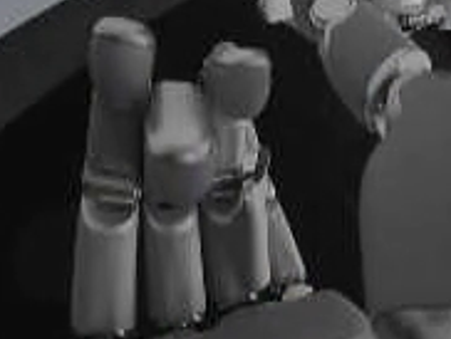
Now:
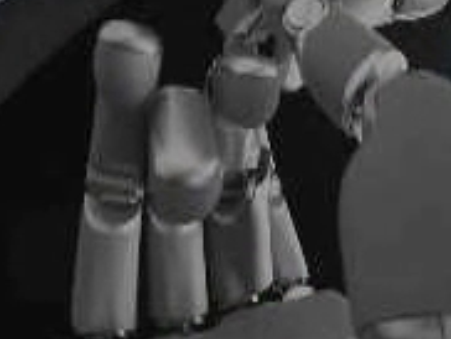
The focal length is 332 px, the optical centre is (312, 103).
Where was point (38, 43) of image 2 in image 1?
[78, 51]
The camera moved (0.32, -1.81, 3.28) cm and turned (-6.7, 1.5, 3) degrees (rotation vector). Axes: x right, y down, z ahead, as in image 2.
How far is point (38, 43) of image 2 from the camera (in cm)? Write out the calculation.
Same point in image 1: (78, 51)
Lens distortion: too large to triangulate
Estimated depth ~ 24.2 cm
